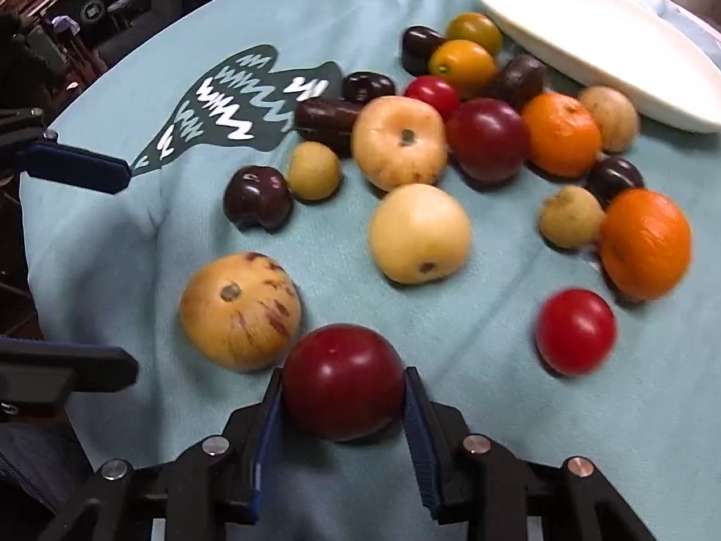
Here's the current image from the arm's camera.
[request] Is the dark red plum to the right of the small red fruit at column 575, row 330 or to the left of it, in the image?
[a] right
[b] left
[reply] b
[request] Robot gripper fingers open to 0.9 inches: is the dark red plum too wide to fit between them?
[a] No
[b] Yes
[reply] b
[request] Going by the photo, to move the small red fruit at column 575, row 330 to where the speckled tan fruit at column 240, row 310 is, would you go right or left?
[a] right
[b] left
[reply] b
